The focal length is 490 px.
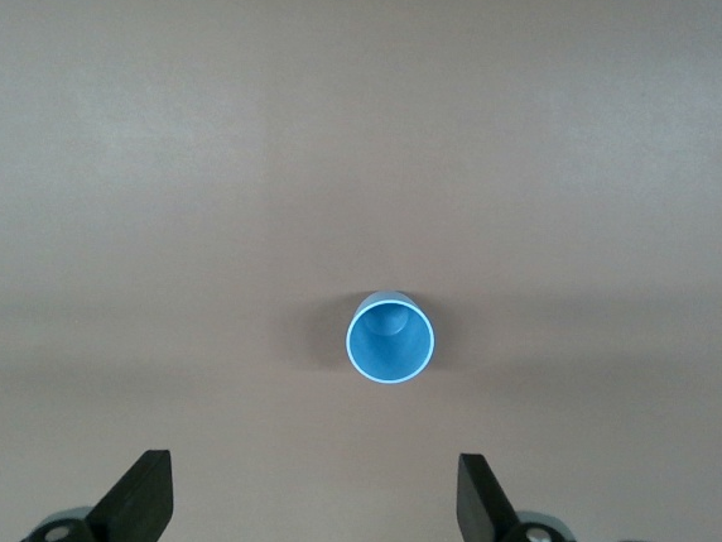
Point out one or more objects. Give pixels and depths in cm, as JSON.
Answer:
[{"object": "cup", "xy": [391, 336], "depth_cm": 53.3}, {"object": "bare desk", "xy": [350, 132], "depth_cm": 50.6}]

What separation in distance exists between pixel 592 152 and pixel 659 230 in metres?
0.110

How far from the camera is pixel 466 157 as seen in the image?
1.665 feet

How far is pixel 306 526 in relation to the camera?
576 millimetres

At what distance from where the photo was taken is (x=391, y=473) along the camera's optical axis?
0.563 metres

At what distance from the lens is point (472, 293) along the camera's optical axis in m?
0.530

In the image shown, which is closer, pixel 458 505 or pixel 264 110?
pixel 458 505

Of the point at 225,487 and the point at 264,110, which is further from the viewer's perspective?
the point at 225,487

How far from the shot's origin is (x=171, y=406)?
556 millimetres

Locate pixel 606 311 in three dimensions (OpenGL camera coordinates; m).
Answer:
(0.265, -0.044, -0.529)

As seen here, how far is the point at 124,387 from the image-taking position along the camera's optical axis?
1.814 ft

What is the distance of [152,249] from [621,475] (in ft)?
1.934

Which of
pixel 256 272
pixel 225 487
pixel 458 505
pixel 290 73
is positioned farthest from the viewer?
pixel 225 487

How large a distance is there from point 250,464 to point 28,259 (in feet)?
1.119

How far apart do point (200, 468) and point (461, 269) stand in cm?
38.2

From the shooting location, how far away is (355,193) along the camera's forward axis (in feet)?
1.692

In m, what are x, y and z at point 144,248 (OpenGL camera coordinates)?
(-0.236, 0.025, -0.528)

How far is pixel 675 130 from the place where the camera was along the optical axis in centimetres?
49.9
